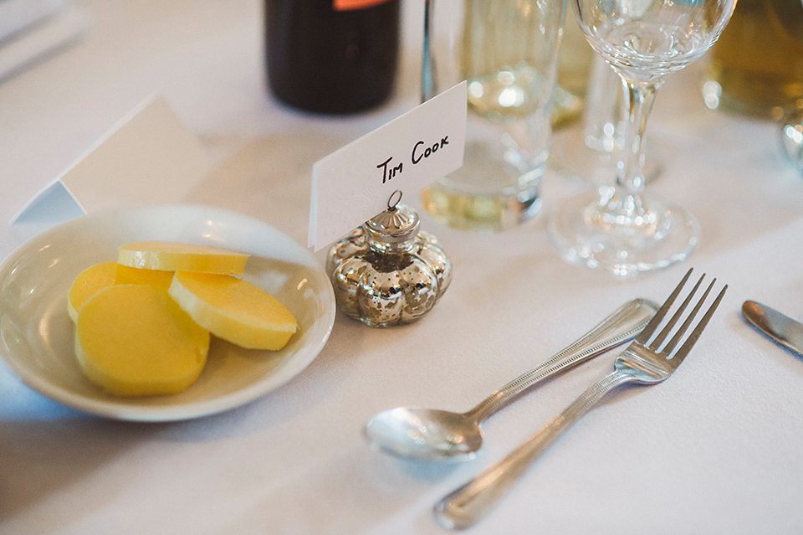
[request] What does the mercury glass ornament measure across?
[reply] 2.2 inches.
[request] Tell me if the yellow cheese slice @ [139, 342] would slide into a 1 inch opening without touching the sides.
[reply] No.
[request] Find the depth of the silver spoon.
[reply] 19.6 inches.
